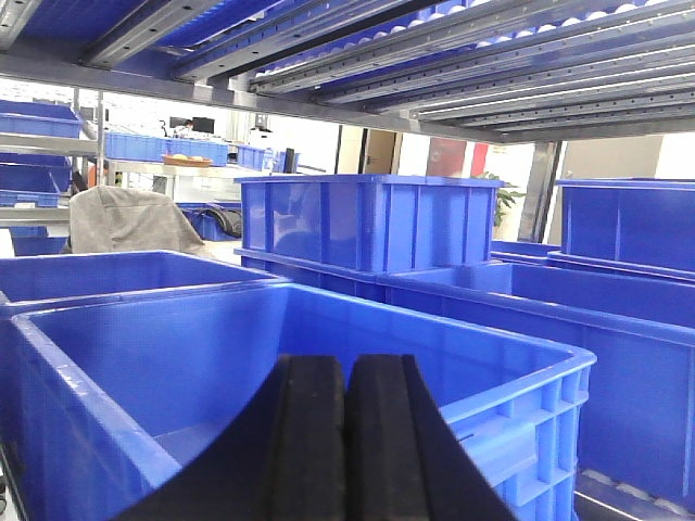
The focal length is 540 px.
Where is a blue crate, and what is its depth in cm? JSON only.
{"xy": [365, 223], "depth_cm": 82.6}
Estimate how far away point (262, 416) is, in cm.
9.2
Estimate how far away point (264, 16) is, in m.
0.72
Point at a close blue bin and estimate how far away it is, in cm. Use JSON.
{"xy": [633, 320], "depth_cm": 52.2}
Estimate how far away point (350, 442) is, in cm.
8.9
